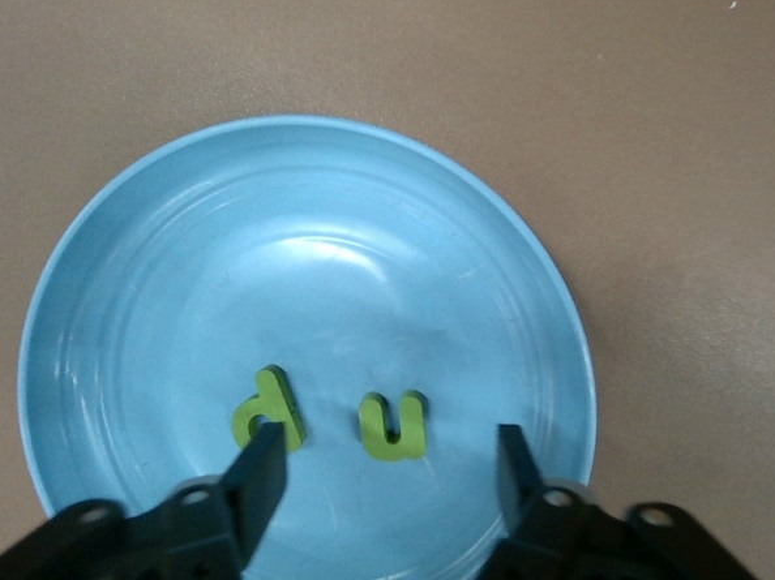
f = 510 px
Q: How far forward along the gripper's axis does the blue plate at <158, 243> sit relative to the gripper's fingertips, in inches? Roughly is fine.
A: Approximately 1 in.
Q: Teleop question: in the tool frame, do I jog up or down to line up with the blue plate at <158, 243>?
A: Up.
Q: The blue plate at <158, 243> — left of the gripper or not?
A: Yes.
